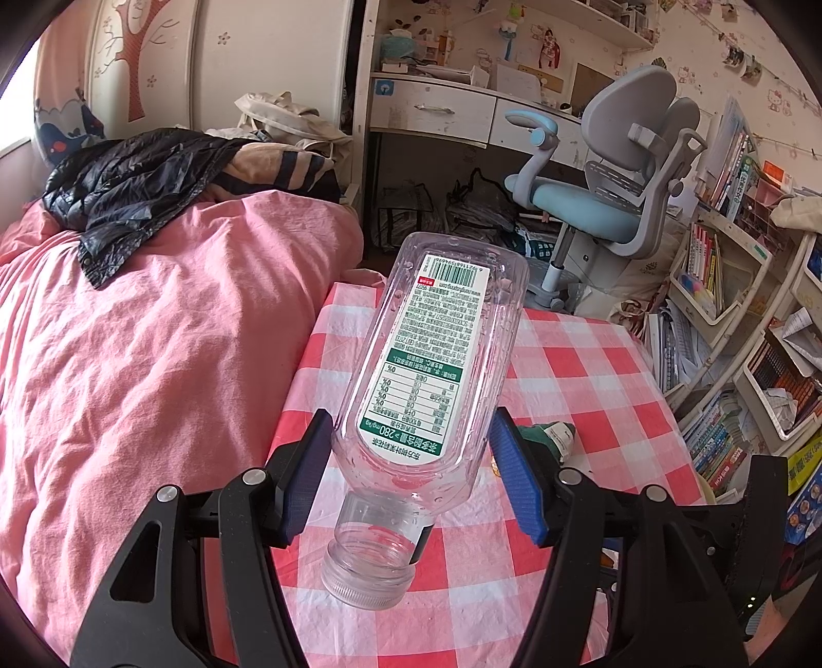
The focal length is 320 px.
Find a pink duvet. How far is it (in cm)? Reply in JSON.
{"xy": [147, 381], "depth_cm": 21.4}
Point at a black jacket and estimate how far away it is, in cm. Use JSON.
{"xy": [172, 172], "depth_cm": 42.4}
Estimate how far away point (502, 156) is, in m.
1.397
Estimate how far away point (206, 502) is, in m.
0.068
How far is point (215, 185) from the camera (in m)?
0.459
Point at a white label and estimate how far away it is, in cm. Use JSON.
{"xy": [417, 384], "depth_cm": 11.8}
